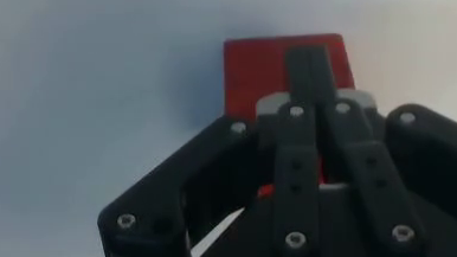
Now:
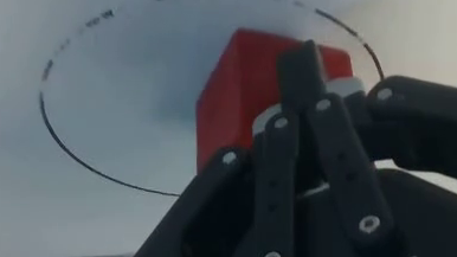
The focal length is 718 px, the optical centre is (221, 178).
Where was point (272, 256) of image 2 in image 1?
moved
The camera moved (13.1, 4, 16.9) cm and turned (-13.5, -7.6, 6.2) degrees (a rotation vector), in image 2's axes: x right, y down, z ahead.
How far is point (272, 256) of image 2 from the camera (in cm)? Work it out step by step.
Same point in image 1: it moved, so can't triangulate
Estimated depth ≈ 14.4 cm
